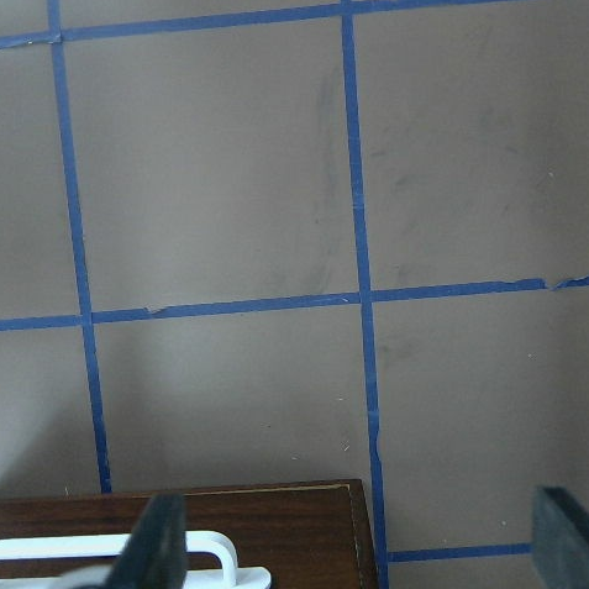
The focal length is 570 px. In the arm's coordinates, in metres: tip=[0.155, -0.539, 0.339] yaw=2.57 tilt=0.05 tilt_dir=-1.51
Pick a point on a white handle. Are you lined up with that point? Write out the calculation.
White handle: pixel (22, 546)
Spot straight below the gripper: (340, 339)
Error right in the image: about -0.203 m
Error up in the image: about -0.109 m
Image right, in the arm's axes = (cos(yaw), sin(yaw)) = (cos(2.57), sin(2.57)) = (-0.841, 0.541)
Image up, in the arm's axes = (-sin(yaw), cos(yaw)) = (-0.541, -0.841)
Move = error right * image right + error up * image up = -0.203 * (-0.841, 0.541) + (-0.109) * (-0.541, -0.841) = (0.230, -0.018) m
Goal = tip + move = (0.155, -0.539) + (0.230, -0.018) = (0.385, -0.557) m
Distance to move = sqrt(0.230^2 + (-0.018)^2) = 0.231 m
Lined up (within 0.02 m)? 0.231 >= 0.02, so no
